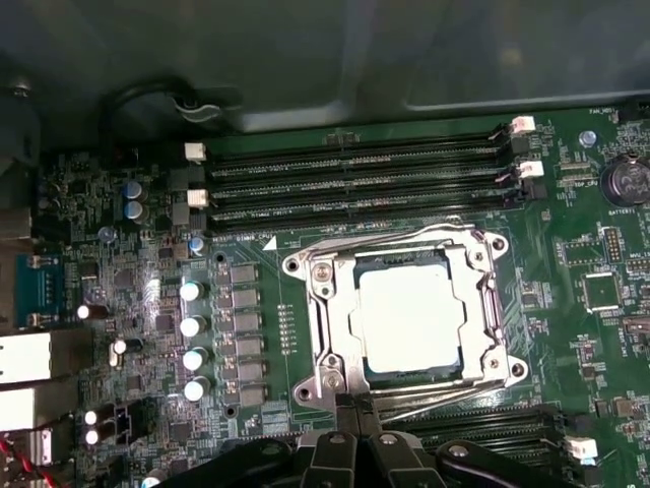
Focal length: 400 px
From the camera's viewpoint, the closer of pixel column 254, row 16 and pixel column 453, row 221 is pixel column 254, row 16.
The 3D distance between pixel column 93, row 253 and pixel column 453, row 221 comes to 162 mm.
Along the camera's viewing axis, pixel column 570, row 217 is 186 mm out.
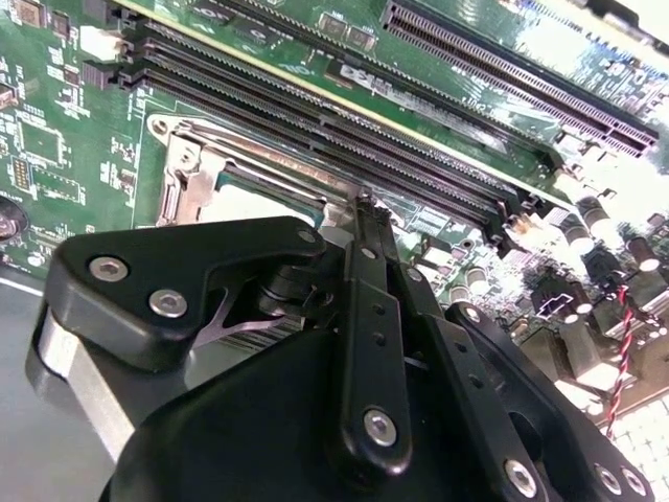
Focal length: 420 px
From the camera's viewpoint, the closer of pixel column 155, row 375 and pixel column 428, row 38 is pixel column 155, row 375.
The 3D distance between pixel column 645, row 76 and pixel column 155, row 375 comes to 150 mm.
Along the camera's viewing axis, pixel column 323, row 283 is 113 mm out.
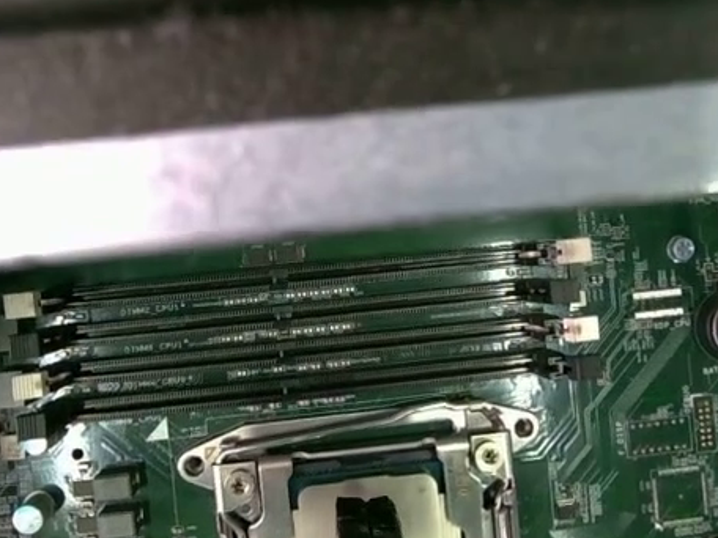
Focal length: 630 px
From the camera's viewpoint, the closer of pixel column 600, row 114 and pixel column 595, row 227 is pixel column 600, row 114.
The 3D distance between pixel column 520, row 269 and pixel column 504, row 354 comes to 24 mm.
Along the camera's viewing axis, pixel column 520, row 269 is 179 mm out.
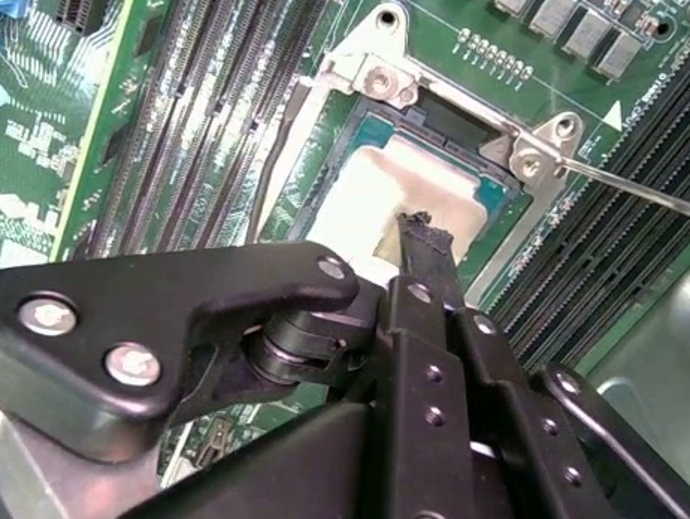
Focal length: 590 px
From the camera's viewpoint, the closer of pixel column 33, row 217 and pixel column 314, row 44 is pixel column 314, row 44.
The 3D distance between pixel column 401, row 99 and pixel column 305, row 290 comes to 72 mm.
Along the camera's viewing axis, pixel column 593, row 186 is 168 mm out.
